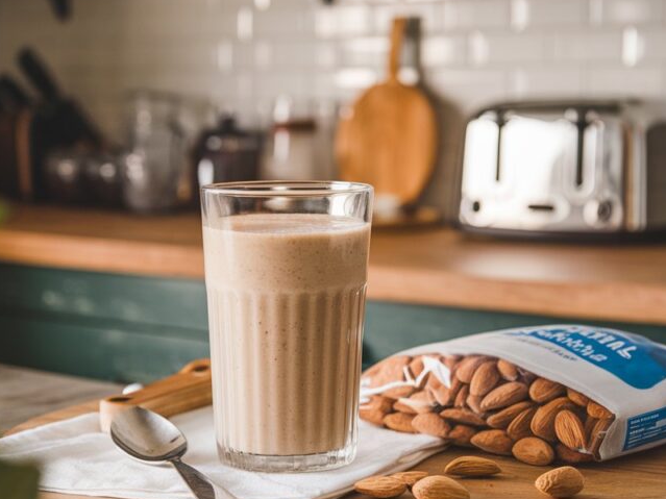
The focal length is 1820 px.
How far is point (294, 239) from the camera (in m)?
0.908
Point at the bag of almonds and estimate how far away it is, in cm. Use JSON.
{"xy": [561, 392], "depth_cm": 93.4}
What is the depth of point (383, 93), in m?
2.251
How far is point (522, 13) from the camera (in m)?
2.134
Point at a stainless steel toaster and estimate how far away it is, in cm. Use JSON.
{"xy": [577, 171], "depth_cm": 190.5}
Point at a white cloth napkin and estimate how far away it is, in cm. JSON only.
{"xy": [133, 479], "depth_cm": 88.9}
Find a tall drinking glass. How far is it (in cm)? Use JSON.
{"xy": [286, 320], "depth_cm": 91.2}
